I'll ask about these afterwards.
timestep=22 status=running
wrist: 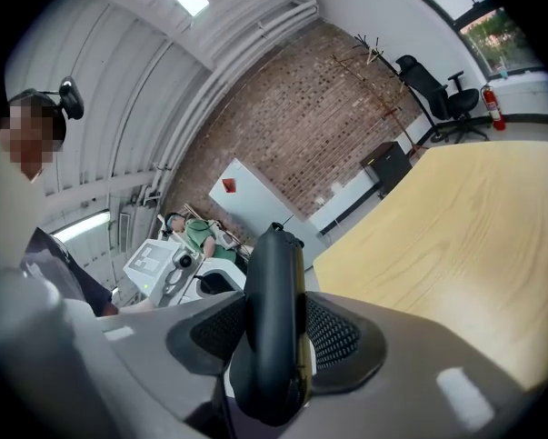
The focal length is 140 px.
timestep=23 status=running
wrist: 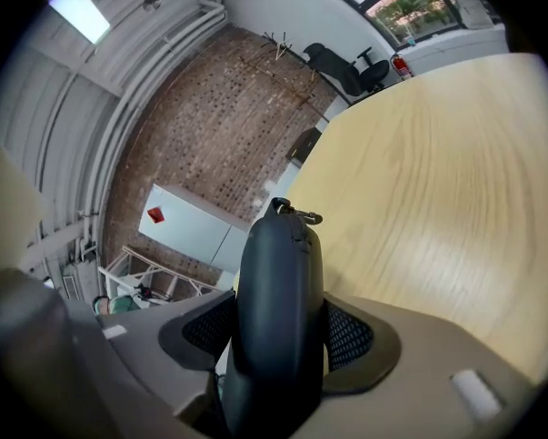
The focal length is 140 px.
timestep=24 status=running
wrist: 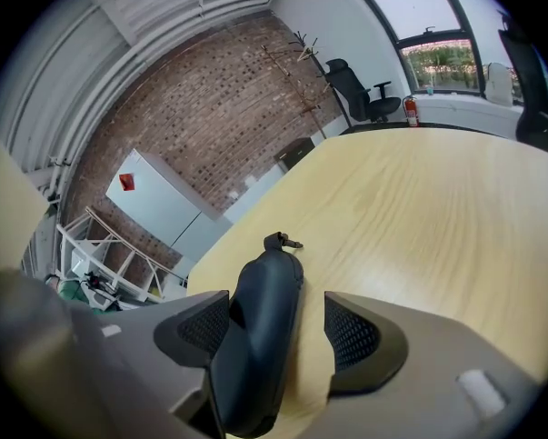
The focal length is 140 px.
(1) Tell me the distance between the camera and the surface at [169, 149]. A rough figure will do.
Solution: 4 ft.
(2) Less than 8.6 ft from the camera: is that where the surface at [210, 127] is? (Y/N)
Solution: Y.
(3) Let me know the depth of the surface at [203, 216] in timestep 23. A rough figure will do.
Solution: 4 ft.
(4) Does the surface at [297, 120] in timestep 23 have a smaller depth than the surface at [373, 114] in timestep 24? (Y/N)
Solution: N.
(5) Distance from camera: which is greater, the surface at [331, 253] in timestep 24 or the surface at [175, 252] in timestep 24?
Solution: The surface at [175, 252] in timestep 24.
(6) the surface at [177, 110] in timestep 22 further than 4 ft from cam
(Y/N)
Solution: Y.
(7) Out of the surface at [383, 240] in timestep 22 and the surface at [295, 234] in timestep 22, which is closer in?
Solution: The surface at [383, 240] in timestep 22.
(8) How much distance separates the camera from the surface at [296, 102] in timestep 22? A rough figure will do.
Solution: 5 ft.
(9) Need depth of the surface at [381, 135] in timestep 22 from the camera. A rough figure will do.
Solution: 5 ft.
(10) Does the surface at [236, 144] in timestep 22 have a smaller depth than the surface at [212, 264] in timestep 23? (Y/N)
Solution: N.
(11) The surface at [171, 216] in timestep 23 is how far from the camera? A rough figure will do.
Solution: 4 ft.
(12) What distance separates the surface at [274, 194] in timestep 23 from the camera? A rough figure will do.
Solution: 6 ft.
